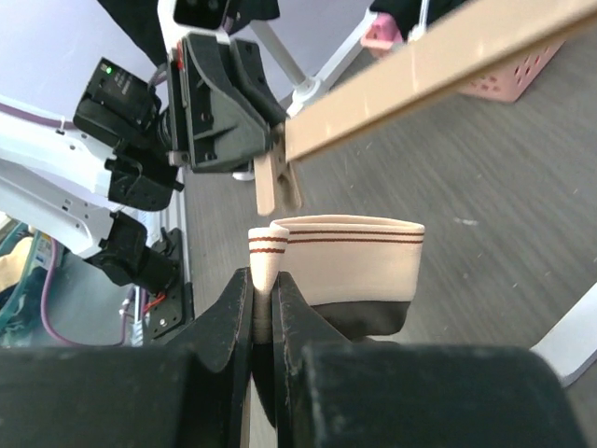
1. Camera distance of the tan striped waistband @ [346, 257], in centimetres? Format: JSON
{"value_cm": 16.8}
2. Camera distance of the clip @ [276, 182], in centimetres? Format: JSON
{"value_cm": 25.0}
3. Camera distance of the surface at [365, 136], in centimetres? Format: JSON
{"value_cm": 57.6}
4. Camera distance of the surface at [59, 257], in centimetres? Format: JSON
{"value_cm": 88.9}
5. Camera distance of the surface at [146, 117], in centimetres? Format: JSON
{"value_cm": 36.4}
